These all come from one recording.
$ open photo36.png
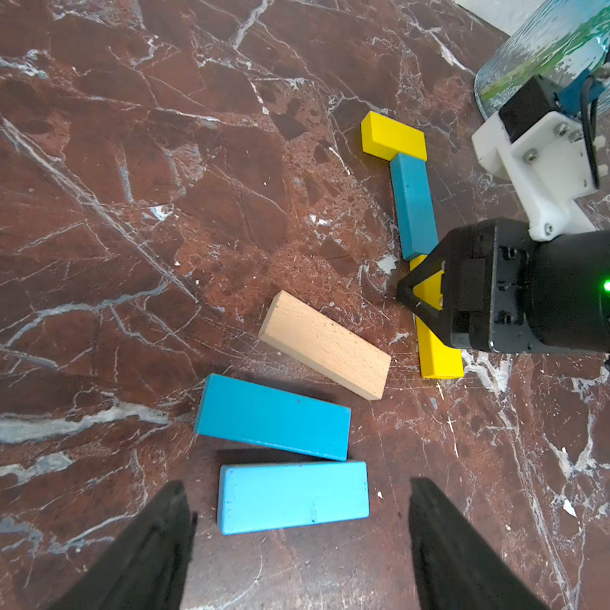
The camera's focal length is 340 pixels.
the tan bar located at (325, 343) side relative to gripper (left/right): Right
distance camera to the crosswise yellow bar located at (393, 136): 300 mm
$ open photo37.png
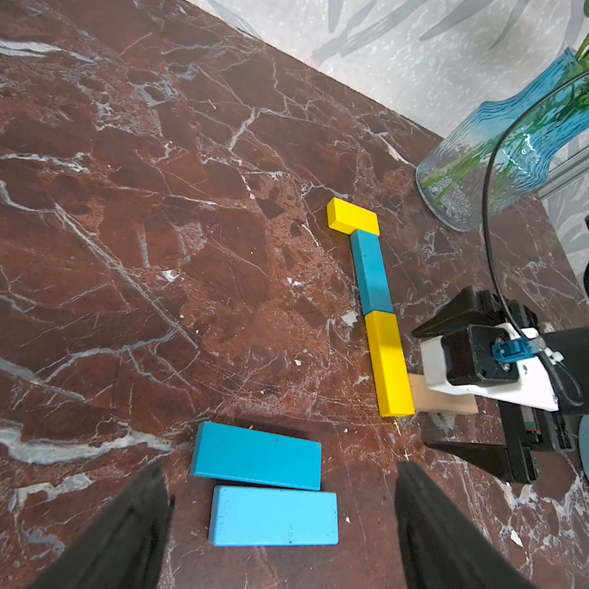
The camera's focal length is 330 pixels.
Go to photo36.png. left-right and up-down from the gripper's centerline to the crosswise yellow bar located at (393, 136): Right by 85 mm, then up by 75 mm
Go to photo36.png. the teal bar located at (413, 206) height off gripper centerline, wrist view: Up by 26 mm
